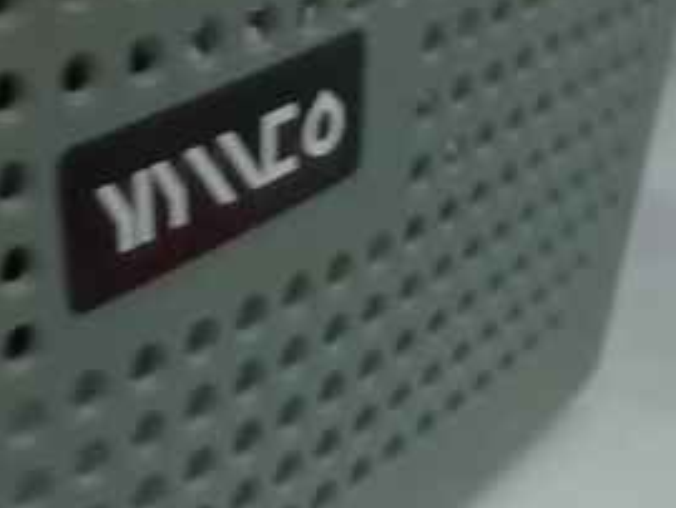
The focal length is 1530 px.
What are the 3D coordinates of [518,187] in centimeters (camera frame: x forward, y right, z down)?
(27.2, 3.2, -1.2)

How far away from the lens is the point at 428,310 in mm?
256

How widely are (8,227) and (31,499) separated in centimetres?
3.8

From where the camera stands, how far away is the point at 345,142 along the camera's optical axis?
0.719 feet

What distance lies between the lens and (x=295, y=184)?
212mm

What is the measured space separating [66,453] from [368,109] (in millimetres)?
67

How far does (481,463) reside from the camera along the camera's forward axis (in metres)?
0.30

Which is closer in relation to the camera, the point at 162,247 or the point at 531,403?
the point at 162,247

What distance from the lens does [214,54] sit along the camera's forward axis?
19.0cm

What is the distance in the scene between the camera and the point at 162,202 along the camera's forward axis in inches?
7.49

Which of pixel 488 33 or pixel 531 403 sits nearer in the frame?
pixel 488 33

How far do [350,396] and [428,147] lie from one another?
4.1 cm

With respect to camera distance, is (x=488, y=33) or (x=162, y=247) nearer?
(x=162, y=247)

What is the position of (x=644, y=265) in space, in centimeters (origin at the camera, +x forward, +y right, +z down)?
(43.3, 8.6, 0.3)

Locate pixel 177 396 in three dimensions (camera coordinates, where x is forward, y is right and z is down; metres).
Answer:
(0.205, -0.022, 0.019)

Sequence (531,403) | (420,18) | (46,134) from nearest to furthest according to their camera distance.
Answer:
(46,134)
(420,18)
(531,403)

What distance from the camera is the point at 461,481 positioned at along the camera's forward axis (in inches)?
11.65

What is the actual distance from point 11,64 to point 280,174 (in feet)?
0.17

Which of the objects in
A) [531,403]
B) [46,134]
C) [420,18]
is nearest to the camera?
[46,134]

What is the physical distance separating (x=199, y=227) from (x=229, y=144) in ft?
0.04

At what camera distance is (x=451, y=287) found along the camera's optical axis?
262 millimetres

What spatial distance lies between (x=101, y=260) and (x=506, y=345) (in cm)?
12.3

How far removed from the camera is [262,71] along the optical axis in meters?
0.20
